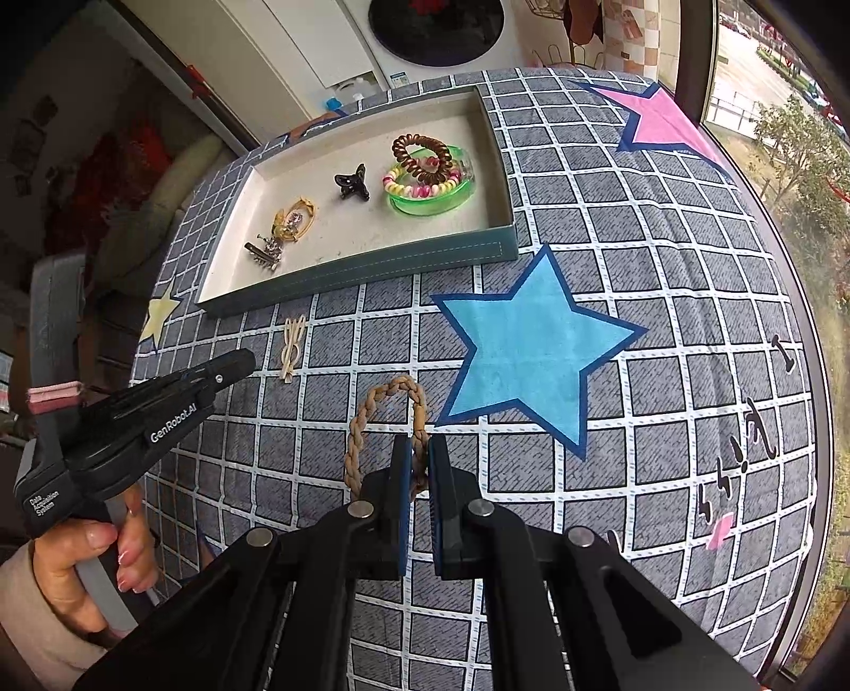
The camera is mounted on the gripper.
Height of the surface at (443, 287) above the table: 0 centimetres
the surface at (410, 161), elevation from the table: 3 centimetres
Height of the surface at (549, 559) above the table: 11 centimetres
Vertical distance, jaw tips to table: 6 centimetres
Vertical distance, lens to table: 19 centimetres
